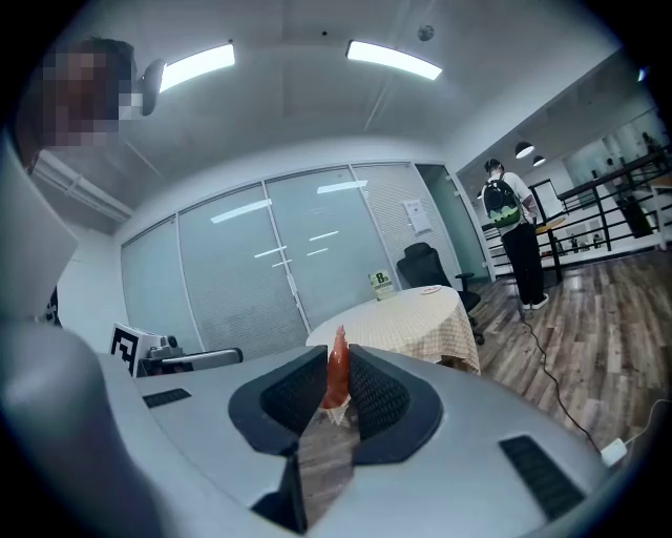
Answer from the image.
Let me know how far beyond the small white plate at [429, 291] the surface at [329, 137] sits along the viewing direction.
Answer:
about 0.87 meters
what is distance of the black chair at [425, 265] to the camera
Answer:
about 1.66 meters
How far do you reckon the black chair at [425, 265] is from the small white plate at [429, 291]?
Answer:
about 0.79 meters
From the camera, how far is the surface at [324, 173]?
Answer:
about 1.77 meters
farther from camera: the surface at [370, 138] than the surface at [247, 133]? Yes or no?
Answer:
yes
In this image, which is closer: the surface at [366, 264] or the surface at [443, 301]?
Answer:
the surface at [443, 301]
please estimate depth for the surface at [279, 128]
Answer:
about 1.71 meters
